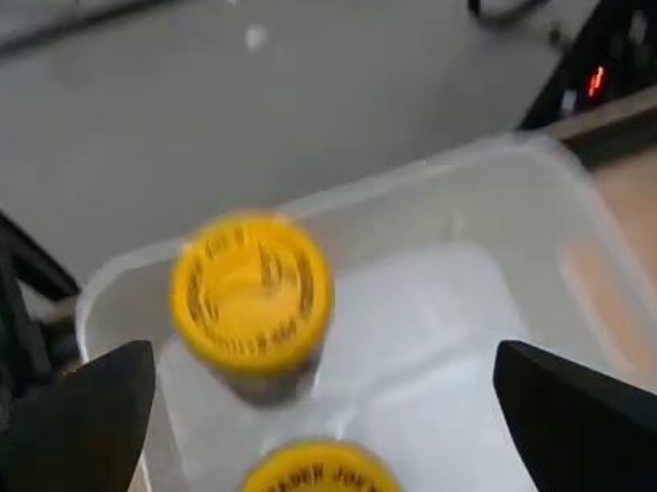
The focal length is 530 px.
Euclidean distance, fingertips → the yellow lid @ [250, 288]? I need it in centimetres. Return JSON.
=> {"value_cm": 5.1}
